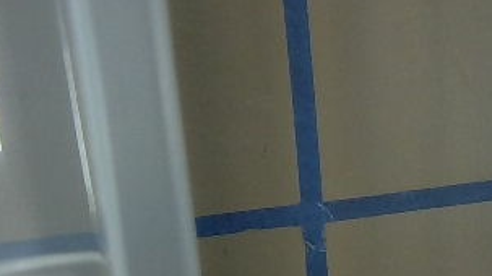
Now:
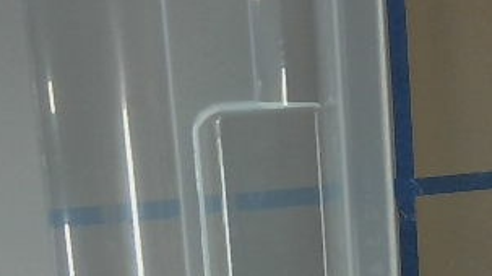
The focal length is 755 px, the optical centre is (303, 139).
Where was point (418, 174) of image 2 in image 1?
[327, 197]
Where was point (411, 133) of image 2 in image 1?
[318, 149]
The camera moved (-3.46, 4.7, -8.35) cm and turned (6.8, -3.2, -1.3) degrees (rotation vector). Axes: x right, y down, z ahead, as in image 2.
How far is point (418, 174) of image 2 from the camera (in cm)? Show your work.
Same point in image 1: (327, 197)
Lens distortion: small
With the camera's turn undone = (327, 197) rotated by (-6.8, 3.2, 1.3) degrees = (368, 290)
Disparity in y = 290 - 174 = 116 px
Pixels from centre = 290 - 139 = 151 px
Depth = (focal length · move down - pixels from centre · move ahead) / disparity = (755 · 4.7 - 151 · (-8.35)) / 116 = (3548.5 - (-1260.85)) / 116 = 4809.35 / 116 = 41.5 cm
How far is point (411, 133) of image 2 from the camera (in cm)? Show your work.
Same point in image 1: (318, 149)
Lens distortion: small
With the camera's turn undone = (318, 149) rotated by (-6.8, 3.2, 1.3) degrees = (359, 240)
Disparity in y = 240 - 133 = 107 px
Pixels from centre = 240 - 139 = 101 px
Depth = (focal length · move down - pixels from centre · move ahead) / disparity = (755 · 4.7 - 101 · (-8.35)) / 107 = (3548.5 - (-843.35)) / 107 = 4391.85 / 107 = 41.0 cm
